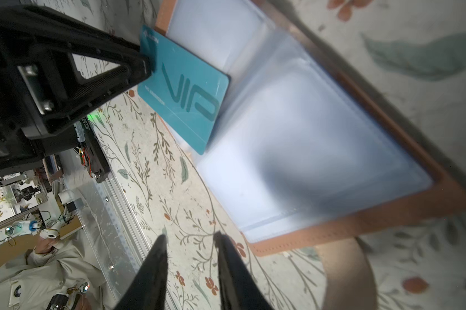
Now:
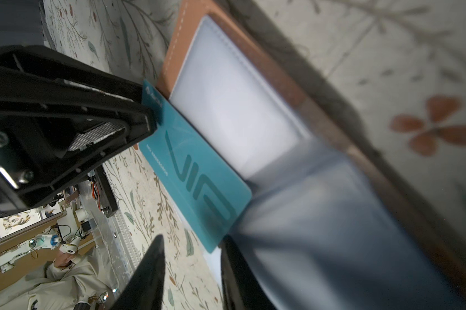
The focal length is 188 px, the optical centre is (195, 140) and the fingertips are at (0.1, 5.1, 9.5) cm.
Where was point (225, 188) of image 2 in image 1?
[211, 87]
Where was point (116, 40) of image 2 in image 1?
out of view
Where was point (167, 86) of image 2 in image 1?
[165, 21]
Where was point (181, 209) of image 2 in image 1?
[177, 131]
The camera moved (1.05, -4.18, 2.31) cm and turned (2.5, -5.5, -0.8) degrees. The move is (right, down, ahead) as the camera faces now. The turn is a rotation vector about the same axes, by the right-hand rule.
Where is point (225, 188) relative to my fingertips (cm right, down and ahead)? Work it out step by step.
Match in image 1: (211, 87)
Lens distortion: small, but non-square pixels can throw off triangulation
Depth ≈ 8.8 cm
Right of the camera = (x - centre x) · depth / focal length = (225 - 195) · 8.8 / 188 = 1.4 cm
Down from the camera = (y - centre y) · depth / focal length = (188 - 140) · 8.8 / 188 = 2.2 cm
Offset = (right, down, depth) - fingertips = (1.4, 2.2, 8.8) - (0.1, 5.1, 9.5) = (1.3, -2.9, -0.7) cm
Would the fingertips close on that exact spot? no
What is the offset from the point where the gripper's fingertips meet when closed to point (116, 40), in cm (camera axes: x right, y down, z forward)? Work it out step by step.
Match in image 1: out of view, so can't triangulate
Depth ≈ 15.0 cm
Right of the camera ≈ -6.2 cm
Down from the camera ≈ -7.4 cm
Offset = (right, down, depth) - fingertips = (-6.2, -7.4, 15.0) - (0.1, 5.1, 9.5) = (-6.3, -12.5, 5.5) cm
Would the fingertips close on that exact spot? no
